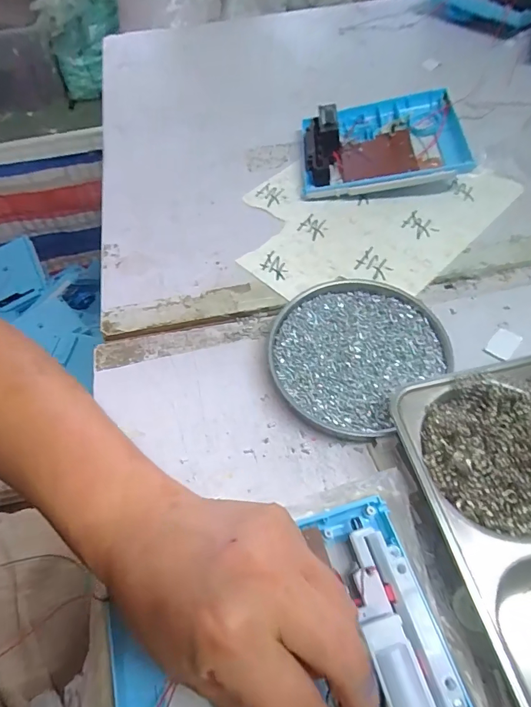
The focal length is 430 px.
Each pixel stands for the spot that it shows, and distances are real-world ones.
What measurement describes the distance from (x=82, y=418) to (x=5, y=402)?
4.3 cm

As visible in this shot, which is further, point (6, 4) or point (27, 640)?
point (6, 4)

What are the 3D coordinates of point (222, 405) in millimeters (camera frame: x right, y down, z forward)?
(-33, 41, 333)

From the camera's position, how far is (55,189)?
105.8cm

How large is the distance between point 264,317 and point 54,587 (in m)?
0.266

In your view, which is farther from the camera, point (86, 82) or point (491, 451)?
point (86, 82)

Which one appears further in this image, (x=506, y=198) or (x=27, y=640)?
(x=506, y=198)

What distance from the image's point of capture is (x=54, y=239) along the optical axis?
118.8cm

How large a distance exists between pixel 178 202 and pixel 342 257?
0.594ft

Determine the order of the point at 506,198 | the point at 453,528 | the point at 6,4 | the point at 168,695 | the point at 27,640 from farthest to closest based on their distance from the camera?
1. the point at 6,4
2. the point at 506,198
3. the point at 27,640
4. the point at 453,528
5. the point at 168,695

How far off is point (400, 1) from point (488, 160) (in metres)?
0.446

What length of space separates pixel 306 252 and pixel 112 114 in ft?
1.153

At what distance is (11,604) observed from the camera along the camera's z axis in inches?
12.25

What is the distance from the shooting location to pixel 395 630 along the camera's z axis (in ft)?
0.647

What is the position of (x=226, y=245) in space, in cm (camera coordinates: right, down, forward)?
(-3.8, -10.5, 41.5)

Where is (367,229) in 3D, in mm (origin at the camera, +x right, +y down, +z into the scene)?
(100, -122, 421)

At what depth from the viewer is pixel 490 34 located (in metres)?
0.625

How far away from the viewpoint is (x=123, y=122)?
1.781 feet

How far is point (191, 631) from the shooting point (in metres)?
0.157

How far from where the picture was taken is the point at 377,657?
0.630 ft

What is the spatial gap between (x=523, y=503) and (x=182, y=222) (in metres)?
0.368

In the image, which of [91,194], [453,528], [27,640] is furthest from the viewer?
[91,194]

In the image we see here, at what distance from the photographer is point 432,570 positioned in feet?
0.878
